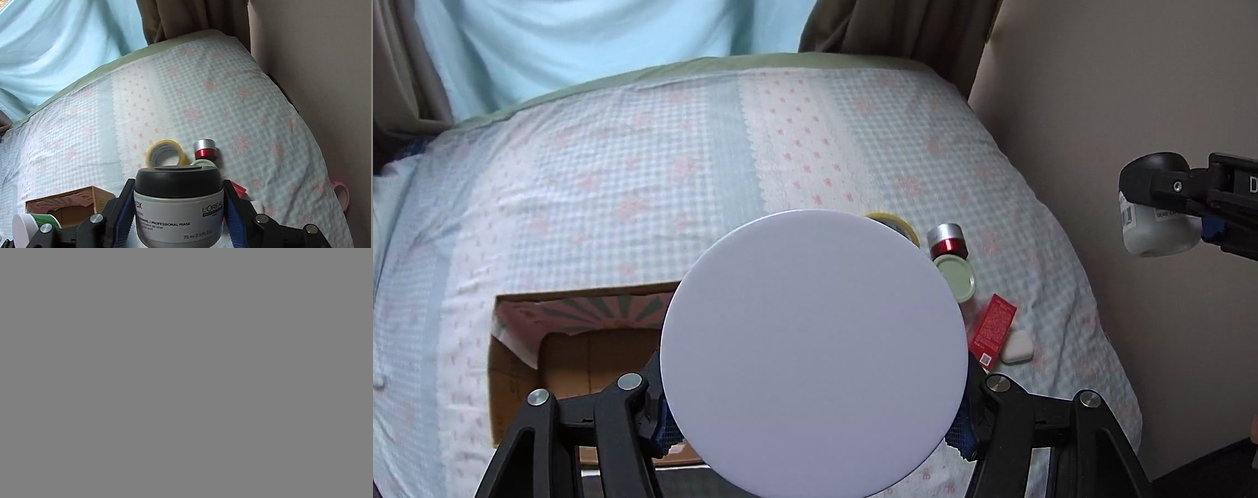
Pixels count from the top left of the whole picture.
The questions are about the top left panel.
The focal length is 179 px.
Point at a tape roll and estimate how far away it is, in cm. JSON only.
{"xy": [165, 153], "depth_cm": 48.0}
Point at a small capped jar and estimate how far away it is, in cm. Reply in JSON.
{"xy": [206, 150], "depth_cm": 40.7}
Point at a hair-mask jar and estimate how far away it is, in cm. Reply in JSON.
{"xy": [179, 208], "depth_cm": 8.2}
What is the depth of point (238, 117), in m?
0.467
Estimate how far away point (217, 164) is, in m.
0.432
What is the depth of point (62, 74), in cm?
88.5
